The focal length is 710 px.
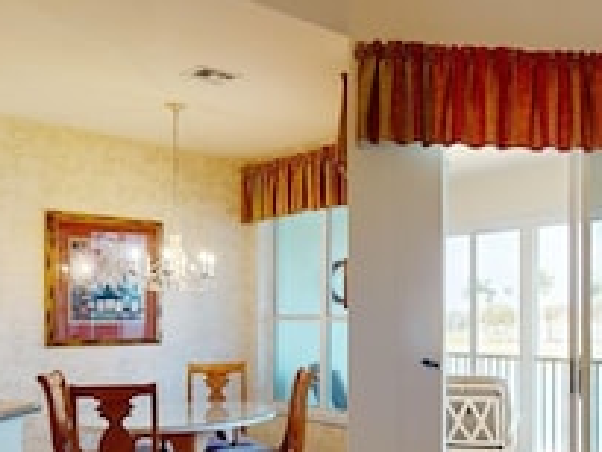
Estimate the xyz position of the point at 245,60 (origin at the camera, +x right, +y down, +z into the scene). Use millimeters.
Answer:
(-198, -785, 3808)

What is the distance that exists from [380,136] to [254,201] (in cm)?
288

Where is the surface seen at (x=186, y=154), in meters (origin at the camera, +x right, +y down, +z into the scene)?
(-0.75, -0.51, 6.02)

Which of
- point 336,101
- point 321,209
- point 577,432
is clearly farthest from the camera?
point 321,209

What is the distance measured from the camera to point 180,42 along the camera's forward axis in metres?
3.67

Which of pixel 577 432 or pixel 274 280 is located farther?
pixel 274 280

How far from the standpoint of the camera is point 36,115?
17.3 ft

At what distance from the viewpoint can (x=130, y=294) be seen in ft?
18.4

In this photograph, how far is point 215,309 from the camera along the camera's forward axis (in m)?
6.02

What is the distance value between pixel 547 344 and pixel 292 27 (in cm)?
357

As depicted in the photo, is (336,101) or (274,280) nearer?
(336,101)

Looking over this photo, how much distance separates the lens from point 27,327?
17.4 feet

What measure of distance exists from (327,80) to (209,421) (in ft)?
6.48

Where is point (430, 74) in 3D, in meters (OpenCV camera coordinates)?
(0.61, -0.67, 3.26)

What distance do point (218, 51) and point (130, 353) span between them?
8.79 ft

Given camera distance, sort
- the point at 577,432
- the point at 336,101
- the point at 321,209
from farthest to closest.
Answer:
the point at 321,209
the point at 336,101
the point at 577,432

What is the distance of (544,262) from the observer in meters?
5.71

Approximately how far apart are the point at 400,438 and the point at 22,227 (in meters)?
3.15

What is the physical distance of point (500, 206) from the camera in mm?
6063

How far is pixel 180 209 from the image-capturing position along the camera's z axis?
594 cm

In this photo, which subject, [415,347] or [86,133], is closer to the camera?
[415,347]

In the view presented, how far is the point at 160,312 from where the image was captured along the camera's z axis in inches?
226

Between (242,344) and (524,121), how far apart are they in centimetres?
359
